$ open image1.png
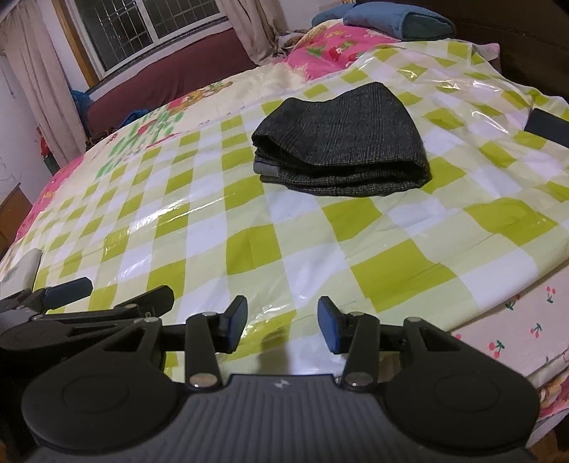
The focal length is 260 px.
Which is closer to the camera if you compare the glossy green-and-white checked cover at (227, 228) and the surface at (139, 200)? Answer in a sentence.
Comparing how far the glossy green-and-white checked cover at (227, 228) and the surface at (139, 200) are from the camera, the nearer is the glossy green-and-white checked cover at (227, 228).

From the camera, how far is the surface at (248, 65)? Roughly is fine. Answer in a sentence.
The depth of the surface at (248, 65) is 174 cm.

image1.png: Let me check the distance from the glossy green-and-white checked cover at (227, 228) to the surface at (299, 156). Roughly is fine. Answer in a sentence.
distance from the glossy green-and-white checked cover at (227, 228) to the surface at (299, 156) is roughly 11 cm

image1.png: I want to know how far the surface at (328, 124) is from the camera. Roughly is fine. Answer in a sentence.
The picture puts the surface at (328, 124) at a depth of 31 cm.

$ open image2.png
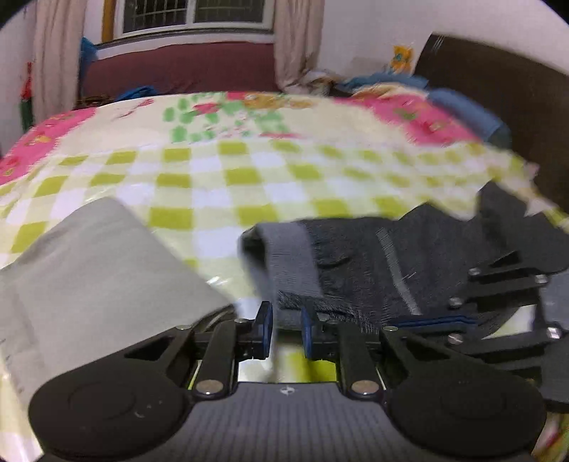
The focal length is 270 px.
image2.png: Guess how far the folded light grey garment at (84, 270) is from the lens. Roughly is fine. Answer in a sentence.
From the lens, the folded light grey garment at (84, 270) is about 19 cm away.

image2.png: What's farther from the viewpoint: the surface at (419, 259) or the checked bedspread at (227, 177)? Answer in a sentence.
Depth comparison of the surface at (419, 259) and the checked bedspread at (227, 177): the farther is the checked bedspread at (227, 177).

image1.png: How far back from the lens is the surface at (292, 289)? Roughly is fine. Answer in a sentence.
Measured from the camera, the surface at (292, 289) is 21 cm away.

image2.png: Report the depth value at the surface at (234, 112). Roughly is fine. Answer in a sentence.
Measured from the camera, the surface at (234, 112) is 72 cm away.

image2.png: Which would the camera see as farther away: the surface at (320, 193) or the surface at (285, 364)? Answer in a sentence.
Of the surface at (320, 193) and the surface at (285, 364), the one with the larger depth is the surface at (320, 193).

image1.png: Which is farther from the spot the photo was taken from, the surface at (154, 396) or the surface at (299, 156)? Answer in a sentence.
Looking at the surface at (154, 396) and the surface at (299, 156), the one further back is the surface at (299, 156).

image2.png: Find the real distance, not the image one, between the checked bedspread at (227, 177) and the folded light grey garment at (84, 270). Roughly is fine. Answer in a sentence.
The segment joining the checked bedspread at (227, 177) and the folded light grey garment at (84, 270) has a length of 27 cm.

